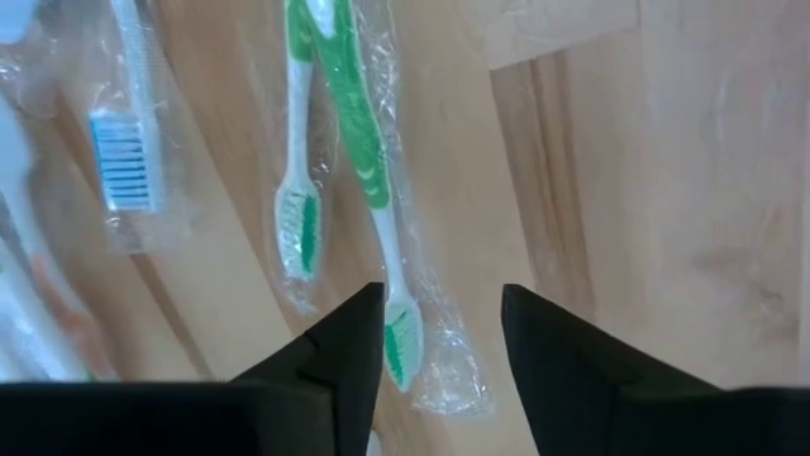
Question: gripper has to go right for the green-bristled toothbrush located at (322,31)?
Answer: Nope.

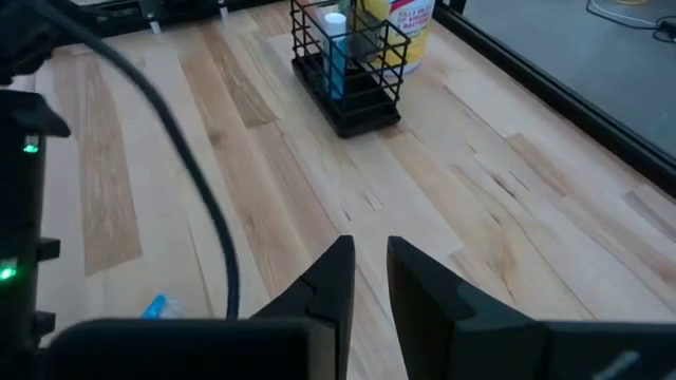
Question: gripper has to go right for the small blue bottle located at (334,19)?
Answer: Nope.

